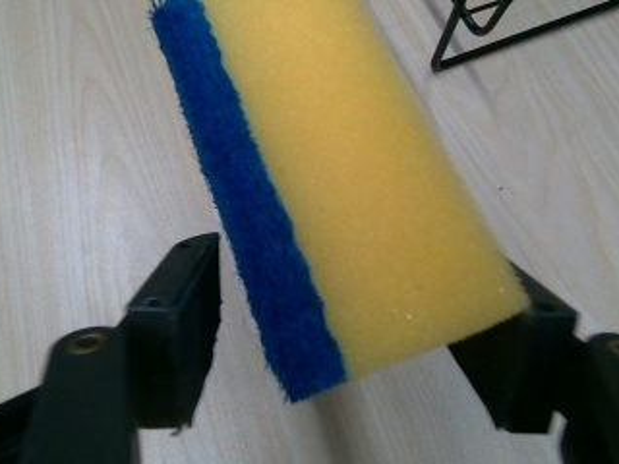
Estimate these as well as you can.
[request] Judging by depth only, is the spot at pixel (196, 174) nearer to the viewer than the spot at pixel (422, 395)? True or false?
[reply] False.
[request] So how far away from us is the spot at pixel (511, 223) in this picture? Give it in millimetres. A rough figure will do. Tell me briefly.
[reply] Approximately 176 mm.
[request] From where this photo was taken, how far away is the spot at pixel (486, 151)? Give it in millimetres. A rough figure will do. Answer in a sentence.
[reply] I'd say 186 mm.
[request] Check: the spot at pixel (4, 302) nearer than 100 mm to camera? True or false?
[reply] False.
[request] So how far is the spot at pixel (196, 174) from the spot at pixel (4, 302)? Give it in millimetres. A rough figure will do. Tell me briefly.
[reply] About 92 mm.
